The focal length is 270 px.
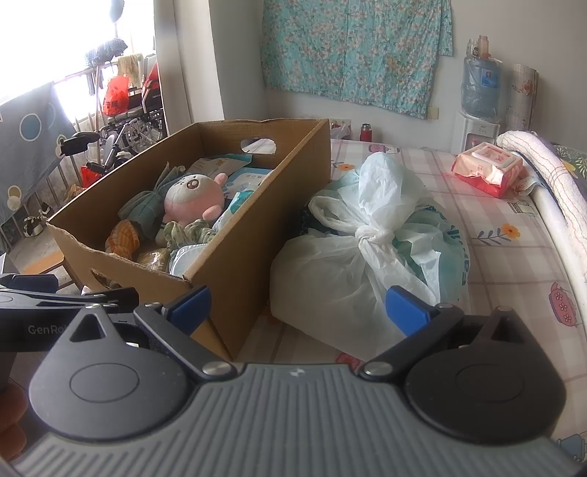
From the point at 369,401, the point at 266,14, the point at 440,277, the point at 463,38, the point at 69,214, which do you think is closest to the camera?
the point at 369,401

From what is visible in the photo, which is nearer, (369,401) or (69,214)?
(369,401)

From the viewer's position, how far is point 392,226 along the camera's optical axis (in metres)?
0.228

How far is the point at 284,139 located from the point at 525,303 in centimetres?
46.7

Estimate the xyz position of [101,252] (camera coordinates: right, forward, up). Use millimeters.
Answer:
(-169, 192, -25)

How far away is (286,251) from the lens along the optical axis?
254mm

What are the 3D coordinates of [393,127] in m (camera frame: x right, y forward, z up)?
(0.702, 1.832, 0.698)

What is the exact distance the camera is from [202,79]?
1484 millimetres

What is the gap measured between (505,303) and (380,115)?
1.831m

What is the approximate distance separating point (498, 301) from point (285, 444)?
0.326 metres

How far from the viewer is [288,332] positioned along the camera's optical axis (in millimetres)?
253

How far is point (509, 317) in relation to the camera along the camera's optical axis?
0.069 metres

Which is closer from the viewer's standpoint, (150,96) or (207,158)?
(207,158)

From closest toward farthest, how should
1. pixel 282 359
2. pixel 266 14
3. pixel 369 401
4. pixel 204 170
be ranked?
1. pixel 369 401
2. pixel 282 359
3. pixel 204 170
4. pixel 266 14

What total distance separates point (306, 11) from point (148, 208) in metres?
1.906

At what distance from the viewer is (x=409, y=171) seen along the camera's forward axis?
0.993 ft

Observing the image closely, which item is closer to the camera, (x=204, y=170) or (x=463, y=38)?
(x=204, y=170)

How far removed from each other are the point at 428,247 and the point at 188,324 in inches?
7.65

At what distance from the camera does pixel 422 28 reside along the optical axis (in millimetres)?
1346

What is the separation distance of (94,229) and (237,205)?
229mm

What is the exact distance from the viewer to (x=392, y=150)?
60.8 cm

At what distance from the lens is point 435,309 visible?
0.288 ft

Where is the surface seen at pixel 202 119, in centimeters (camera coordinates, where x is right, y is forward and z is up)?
(-62.7, 164.9, 68.9)
